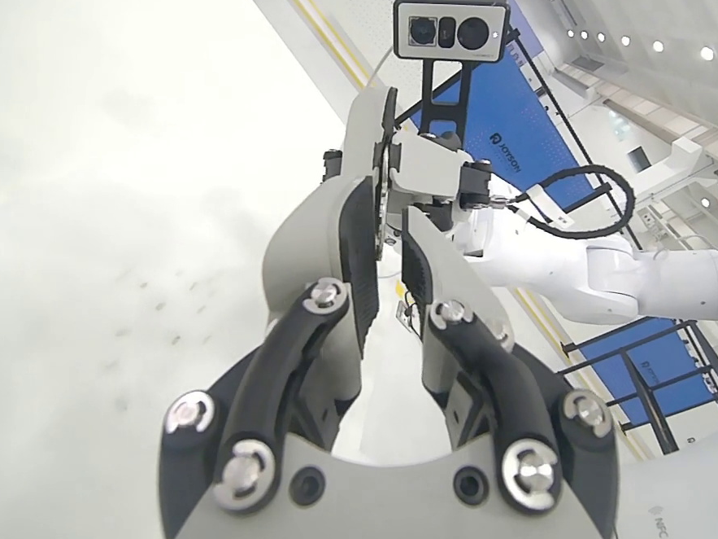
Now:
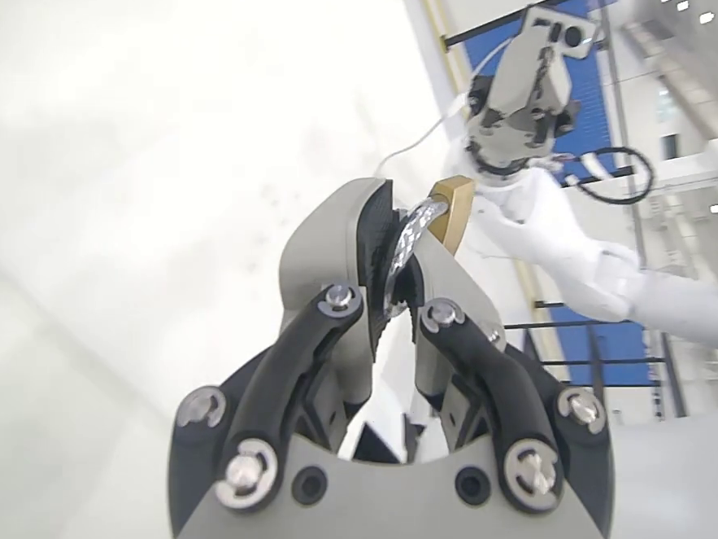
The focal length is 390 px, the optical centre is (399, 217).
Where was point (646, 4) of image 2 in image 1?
[570, 46]
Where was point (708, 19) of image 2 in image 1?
[627, 42]
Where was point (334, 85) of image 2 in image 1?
[229, 150]
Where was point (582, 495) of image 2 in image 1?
on the gripper
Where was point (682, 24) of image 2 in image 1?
[607, 52]
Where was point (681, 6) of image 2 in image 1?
[600, 38]
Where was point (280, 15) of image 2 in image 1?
[145, 89]
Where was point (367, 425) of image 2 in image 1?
out of view
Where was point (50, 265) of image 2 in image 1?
out of view
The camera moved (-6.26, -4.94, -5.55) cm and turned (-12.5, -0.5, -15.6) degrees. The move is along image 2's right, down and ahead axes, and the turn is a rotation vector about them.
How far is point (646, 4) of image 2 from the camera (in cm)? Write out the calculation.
In image 1: (570, 46)
Lens distortion: too large to triangulate
Depth ≈ 698.4 cm
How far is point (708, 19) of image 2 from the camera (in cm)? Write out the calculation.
In image 1: (627, 42)
Lens distortion: too large to triangulate
Depth ≈ 646.6 cm
